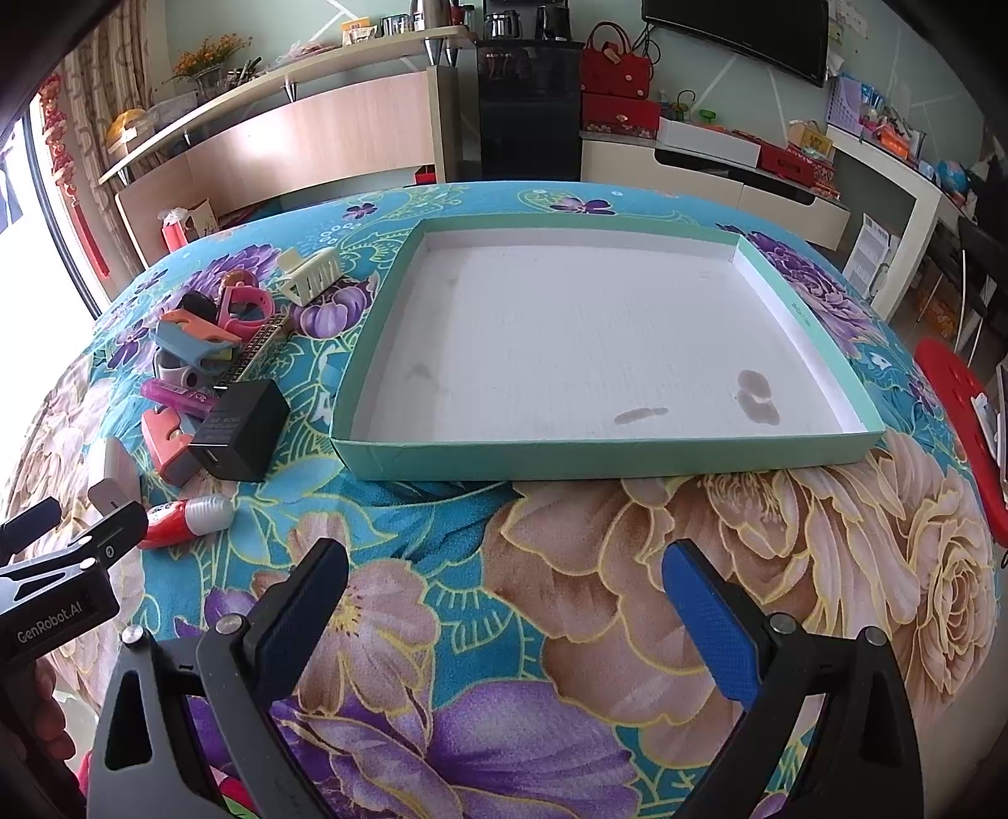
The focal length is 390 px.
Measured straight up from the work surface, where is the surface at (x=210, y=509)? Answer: around 0.015 m
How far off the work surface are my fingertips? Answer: around 0.022 m
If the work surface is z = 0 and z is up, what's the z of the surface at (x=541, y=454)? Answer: around 0.020 m
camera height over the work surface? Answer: around 0.147 m
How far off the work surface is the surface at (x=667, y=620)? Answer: around 0.000 m
